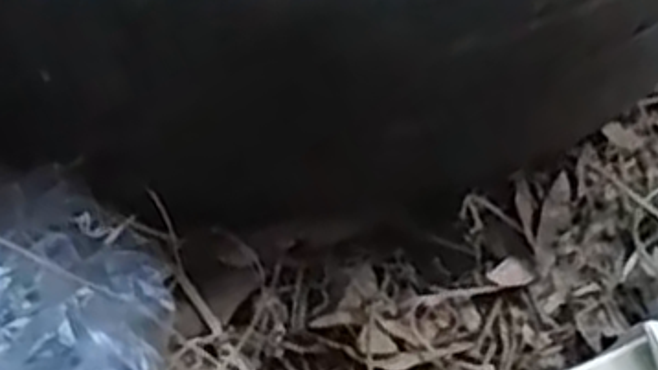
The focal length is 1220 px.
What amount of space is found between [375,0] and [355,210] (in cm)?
13.8

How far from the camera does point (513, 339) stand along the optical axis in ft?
2.052

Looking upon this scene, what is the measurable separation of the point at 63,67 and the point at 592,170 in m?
0.301

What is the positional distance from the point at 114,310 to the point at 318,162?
0.121 m

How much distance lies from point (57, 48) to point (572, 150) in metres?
0.293

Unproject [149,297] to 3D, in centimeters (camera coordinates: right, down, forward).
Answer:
(-8.8, 5.5, 58.8)

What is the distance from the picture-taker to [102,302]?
1.863 feet

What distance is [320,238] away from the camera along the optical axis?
0.644m

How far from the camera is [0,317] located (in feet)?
1.786

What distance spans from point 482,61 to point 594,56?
0.063 m

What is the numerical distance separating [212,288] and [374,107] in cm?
13.9

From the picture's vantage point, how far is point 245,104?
1.804 feet

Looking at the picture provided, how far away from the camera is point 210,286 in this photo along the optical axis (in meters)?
0.634

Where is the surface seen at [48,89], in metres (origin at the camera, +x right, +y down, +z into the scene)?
(-0.132, -0.045, 0.566)

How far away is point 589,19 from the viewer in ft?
1.835

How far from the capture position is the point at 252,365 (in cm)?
60.0

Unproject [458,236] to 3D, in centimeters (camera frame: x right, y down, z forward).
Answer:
(6.8, 2.8, 65.2)

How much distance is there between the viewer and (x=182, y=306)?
23.92 inches
